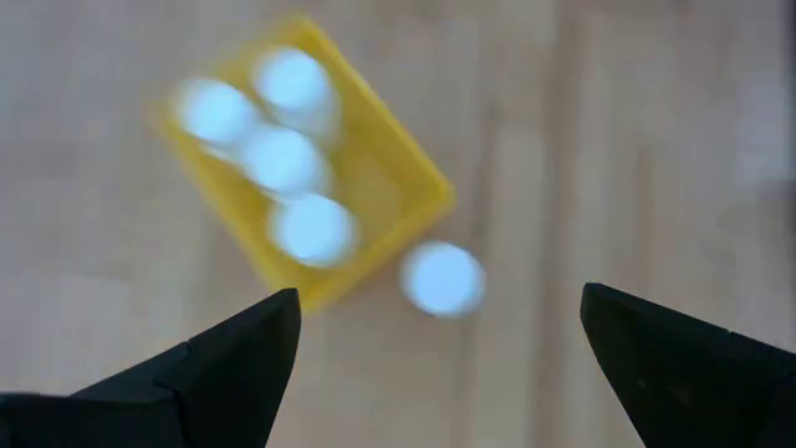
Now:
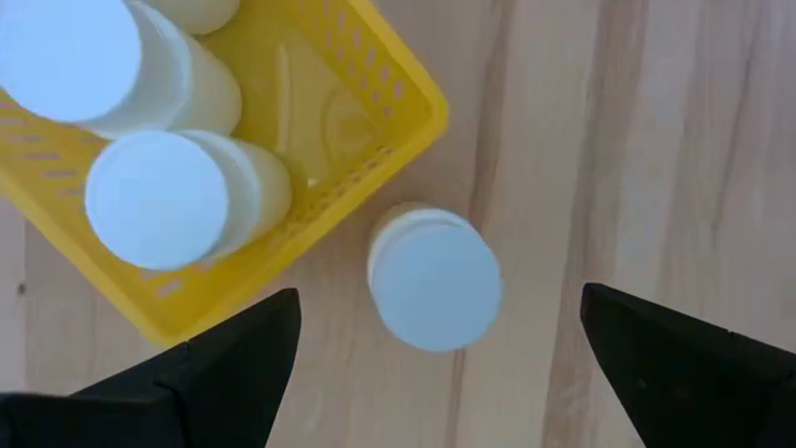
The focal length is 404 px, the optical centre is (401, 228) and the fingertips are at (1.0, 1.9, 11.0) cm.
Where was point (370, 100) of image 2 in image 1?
[402, 181]
